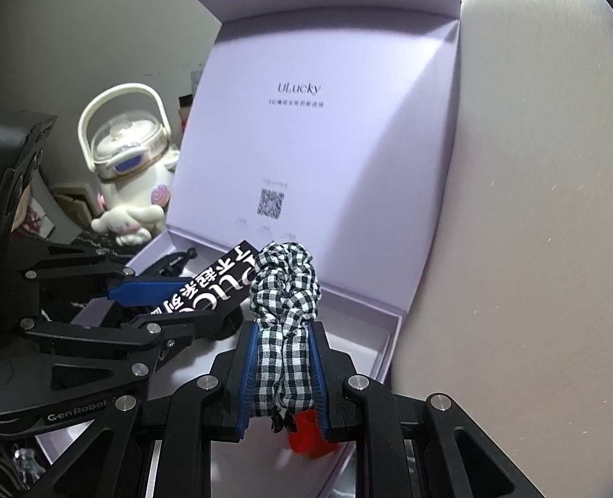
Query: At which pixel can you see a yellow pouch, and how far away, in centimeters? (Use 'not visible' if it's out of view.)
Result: not visible
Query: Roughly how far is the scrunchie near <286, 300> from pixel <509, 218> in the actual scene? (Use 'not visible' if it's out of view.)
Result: About 10.0 cm
